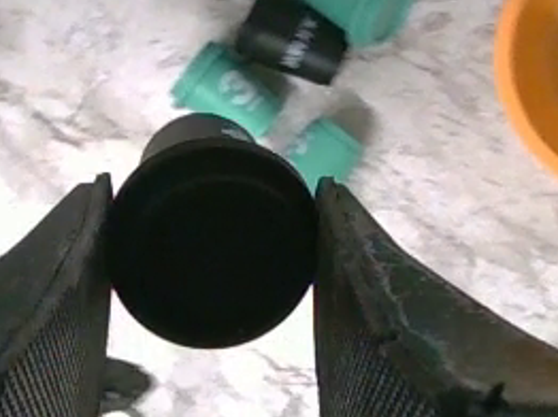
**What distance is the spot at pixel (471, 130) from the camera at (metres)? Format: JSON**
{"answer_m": 0.348}

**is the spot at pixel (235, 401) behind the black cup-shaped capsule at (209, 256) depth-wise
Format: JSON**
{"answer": true}

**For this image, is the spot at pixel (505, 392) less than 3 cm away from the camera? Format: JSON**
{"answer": false}

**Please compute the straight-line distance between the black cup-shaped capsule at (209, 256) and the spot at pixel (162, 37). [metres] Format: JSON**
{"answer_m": 0.261}

